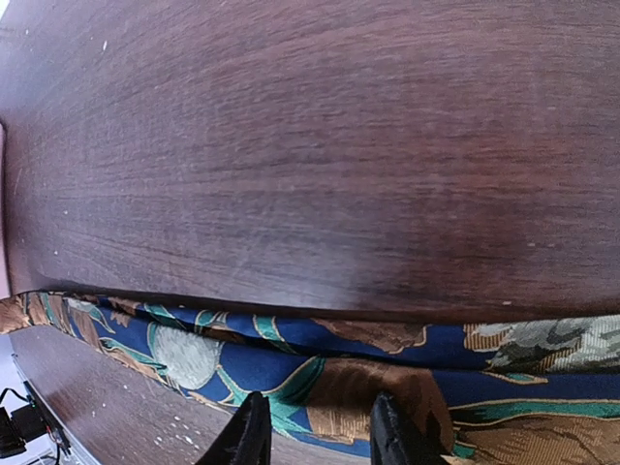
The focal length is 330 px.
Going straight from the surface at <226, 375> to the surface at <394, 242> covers 0.076 m.
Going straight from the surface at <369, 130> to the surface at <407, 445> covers 0.080 m.
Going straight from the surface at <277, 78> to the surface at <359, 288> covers 0.069 m.
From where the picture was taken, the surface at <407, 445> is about 0.061 m away.
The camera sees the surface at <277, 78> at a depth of 0.096 m.
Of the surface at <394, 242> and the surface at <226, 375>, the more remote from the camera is the surface at <226, 375>.
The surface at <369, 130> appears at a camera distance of 0.086 m.
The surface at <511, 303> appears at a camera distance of 0.075 m.
